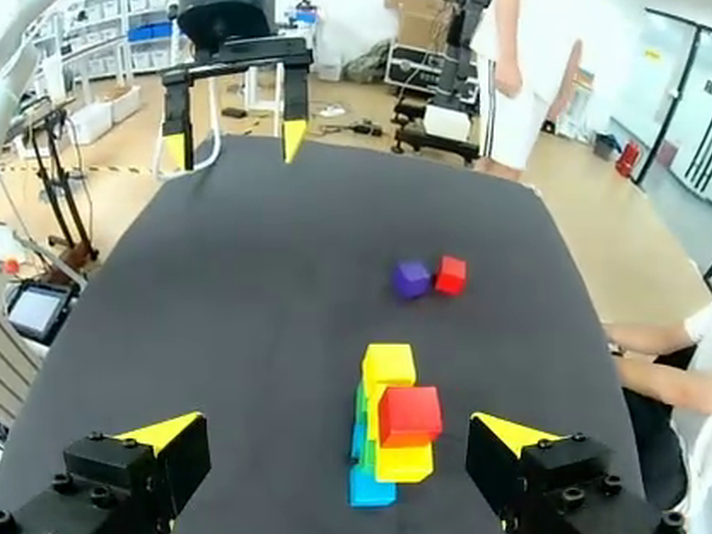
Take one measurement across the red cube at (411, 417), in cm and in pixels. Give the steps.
True size ≈ 3.5 cm
Edge pixels: (379, 417), (441, 417)
Size in pixels = 441 - 379 = 62 px
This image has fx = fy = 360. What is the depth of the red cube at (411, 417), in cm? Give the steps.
Distance = focal length * true size / size in pixels = 360 * 3.5 / 62 = 20.3 cm
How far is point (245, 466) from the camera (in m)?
0.262
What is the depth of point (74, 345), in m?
0.303
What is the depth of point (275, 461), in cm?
26.9
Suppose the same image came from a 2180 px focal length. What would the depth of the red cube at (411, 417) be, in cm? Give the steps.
Distance = focal length * true size / size in pixels = 2180 * 3.5 / 62 = 123.1 cm
